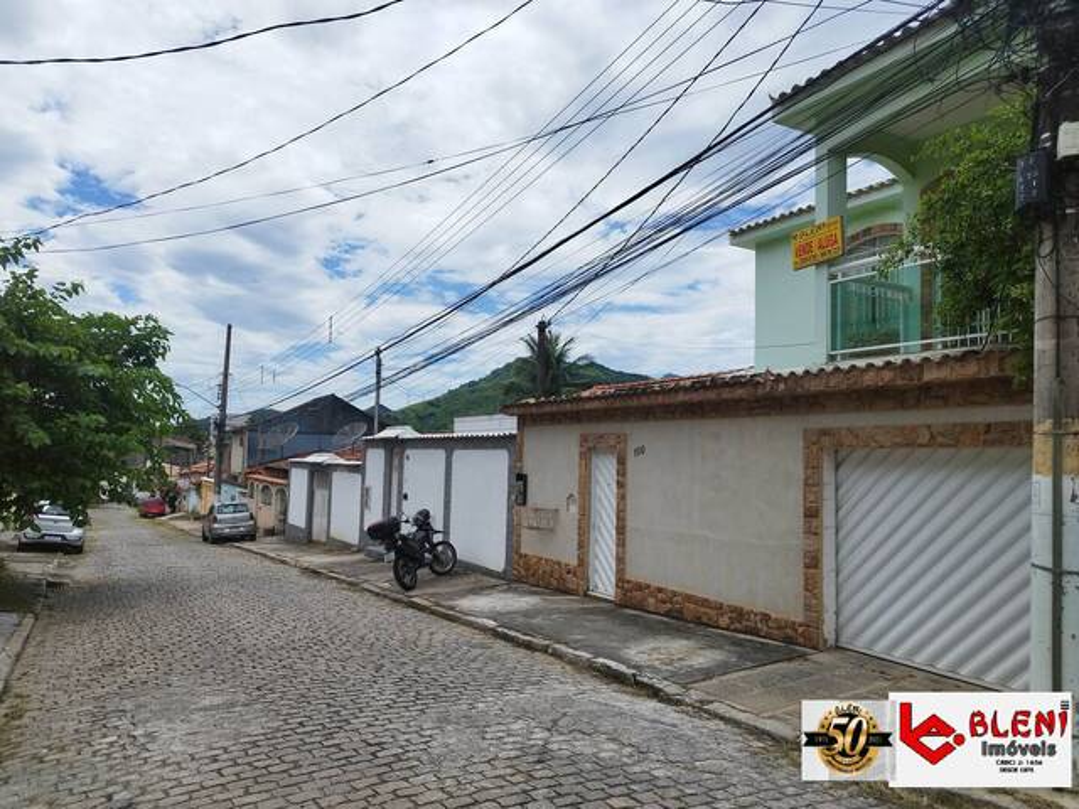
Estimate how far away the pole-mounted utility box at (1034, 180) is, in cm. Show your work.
Endpoints: (1030, 151), (1027, 212)
Real size ~ 36.1 cm
Size in the image = sqrt((1030 - 1027)**2 + (212 - 151)**2) = 61 px
Focal length ~ 780 px
Depth = focal length * real size / size in the image = 780 * 36.1 / 61 = 461.6 cm
